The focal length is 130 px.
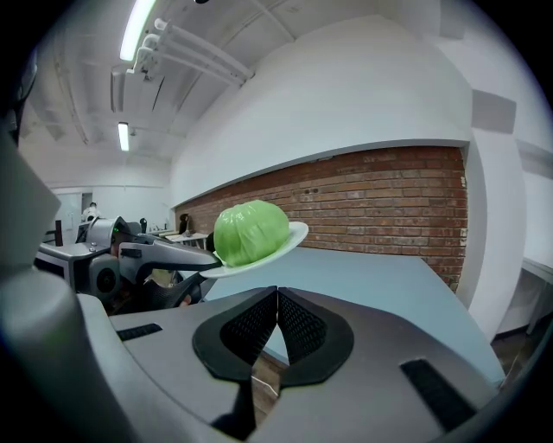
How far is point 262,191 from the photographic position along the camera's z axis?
123.6cm

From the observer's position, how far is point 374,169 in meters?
0.679

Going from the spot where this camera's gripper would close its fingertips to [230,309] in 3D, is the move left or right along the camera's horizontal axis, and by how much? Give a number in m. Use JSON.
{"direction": "left", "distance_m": 0.022}

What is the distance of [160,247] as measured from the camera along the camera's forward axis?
0.104 m

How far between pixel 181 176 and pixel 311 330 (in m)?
3.508

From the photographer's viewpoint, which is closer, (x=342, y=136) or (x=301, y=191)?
(x=342, y=136)

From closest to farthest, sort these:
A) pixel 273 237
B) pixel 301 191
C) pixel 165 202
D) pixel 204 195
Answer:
pixel 273 237
pixel 301 191
pixel 204 195
pixel 165 202

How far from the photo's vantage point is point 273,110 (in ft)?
3.090

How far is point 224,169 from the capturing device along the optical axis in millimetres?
1392

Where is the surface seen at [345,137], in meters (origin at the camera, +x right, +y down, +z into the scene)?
(0.402, -0.505, 0.654)

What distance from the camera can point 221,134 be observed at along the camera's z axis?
143.1 cm

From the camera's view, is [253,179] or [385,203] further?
[253,179]

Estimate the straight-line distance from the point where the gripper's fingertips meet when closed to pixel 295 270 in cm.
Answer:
53.5

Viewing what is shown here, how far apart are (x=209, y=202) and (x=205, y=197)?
19.3cm

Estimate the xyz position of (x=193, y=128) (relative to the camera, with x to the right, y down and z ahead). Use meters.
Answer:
(-1.776, -1.958, 2.129)

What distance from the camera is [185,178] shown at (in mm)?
2310

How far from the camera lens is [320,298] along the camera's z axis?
8.4 cm

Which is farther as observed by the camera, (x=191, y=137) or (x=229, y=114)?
(x=191, y=137)

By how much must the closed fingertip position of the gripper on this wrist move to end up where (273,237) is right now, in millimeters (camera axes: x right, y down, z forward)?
(2, -37, 23)

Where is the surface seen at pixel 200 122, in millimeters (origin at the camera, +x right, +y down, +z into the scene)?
(-1511, -1912, 1945)

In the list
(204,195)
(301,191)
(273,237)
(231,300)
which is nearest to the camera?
(231,300)

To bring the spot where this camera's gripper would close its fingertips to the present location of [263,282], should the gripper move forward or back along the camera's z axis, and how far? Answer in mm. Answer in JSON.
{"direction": "forward", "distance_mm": 390}

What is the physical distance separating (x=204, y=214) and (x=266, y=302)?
2.334m

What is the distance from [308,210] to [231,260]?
0.891 meters

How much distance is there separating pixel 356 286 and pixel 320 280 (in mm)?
142

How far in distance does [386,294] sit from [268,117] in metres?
1.407

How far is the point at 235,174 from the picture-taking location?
1266 mm
